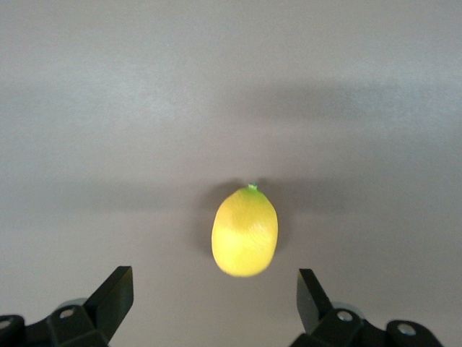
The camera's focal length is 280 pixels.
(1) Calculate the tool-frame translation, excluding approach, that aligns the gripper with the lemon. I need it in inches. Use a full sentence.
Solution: The gripper is lined up with the lemon once it moves 0.8 inches to the right and 0.2 inches up.
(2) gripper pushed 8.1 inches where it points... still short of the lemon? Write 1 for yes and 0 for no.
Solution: 0
